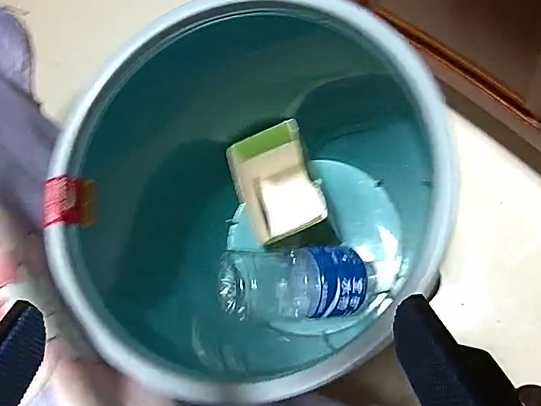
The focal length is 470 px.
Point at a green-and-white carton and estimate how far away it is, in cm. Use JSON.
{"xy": [275, 182], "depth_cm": 38.8}
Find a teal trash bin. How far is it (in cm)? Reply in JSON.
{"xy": [443, 159], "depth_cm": 19.7}
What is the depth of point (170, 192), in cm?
39.1
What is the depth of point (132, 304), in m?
0.291
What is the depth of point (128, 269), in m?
0.318
